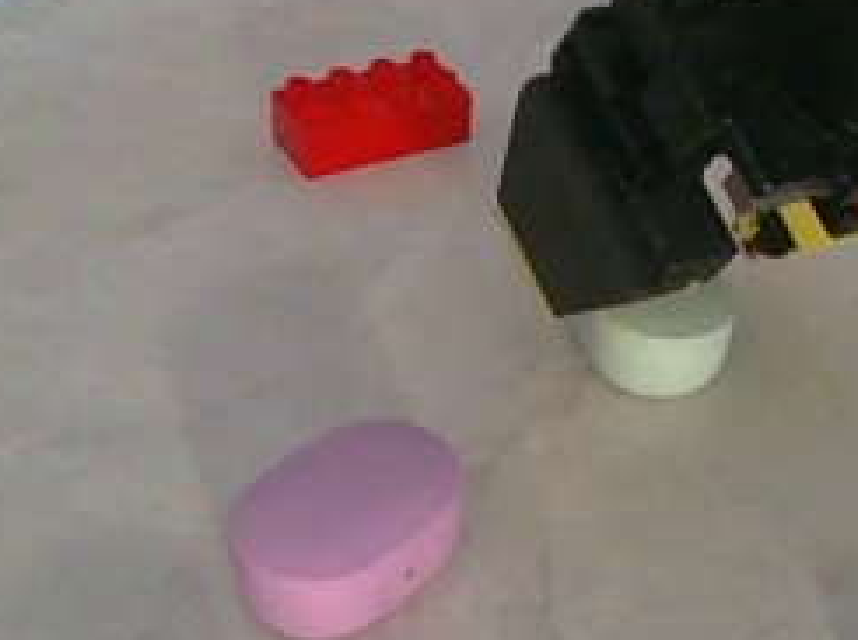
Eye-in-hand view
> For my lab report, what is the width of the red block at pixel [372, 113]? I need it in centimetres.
3 centimetres
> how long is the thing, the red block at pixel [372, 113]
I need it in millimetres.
69 millimetres
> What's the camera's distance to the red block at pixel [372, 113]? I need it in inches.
18 inches
